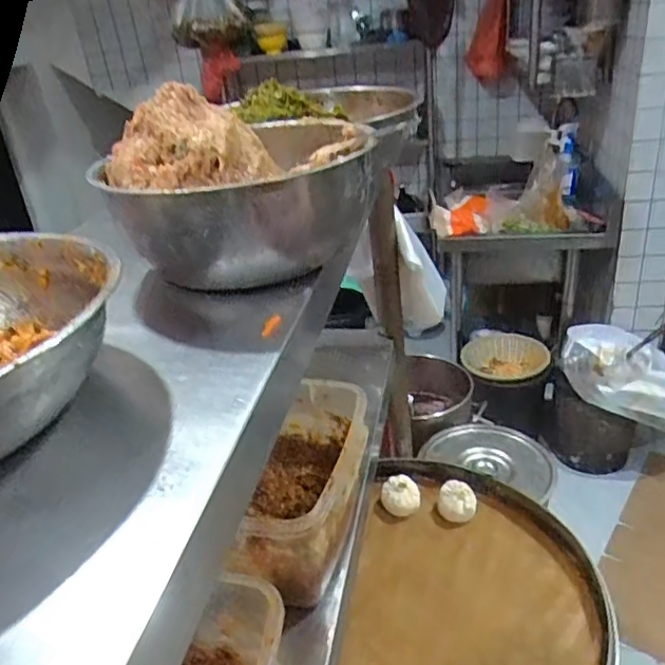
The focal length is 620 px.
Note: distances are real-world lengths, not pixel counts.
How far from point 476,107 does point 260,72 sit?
55.9 centimetres

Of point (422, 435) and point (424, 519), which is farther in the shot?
point (422, 435)

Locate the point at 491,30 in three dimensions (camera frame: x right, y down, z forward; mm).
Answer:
(280, -532, 1100)

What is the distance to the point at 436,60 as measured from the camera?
1.428 meters

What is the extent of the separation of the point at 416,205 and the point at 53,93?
46.88 inches

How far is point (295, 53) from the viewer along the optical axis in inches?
60.28

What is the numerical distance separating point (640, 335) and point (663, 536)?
0.605 metres

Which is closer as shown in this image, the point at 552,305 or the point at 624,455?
the point at 624,455

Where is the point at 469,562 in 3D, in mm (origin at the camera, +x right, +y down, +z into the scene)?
(184, 310, 843)

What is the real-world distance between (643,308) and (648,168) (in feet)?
1.850

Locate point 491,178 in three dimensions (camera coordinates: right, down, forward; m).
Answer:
(0.517, -0.500, 2.034)

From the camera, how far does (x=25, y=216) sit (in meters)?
1.867

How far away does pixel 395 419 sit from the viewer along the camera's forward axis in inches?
38.34

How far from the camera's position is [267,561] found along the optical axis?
50.4 cm

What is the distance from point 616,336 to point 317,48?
1267mm

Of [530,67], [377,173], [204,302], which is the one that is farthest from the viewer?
[530,67]

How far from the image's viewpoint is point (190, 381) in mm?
354

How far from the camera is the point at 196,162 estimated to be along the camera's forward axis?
398 mm

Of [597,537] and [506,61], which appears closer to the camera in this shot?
[506,61]

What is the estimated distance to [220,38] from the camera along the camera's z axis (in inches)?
57.94

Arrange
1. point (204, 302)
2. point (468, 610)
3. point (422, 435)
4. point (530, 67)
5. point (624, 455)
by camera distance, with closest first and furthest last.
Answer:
point (204, 302), point (468, 610), point (530, 67), point (422, 435), point (624, 455)

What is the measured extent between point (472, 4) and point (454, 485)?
80.4 cm

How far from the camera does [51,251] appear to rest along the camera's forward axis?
1.291 feet
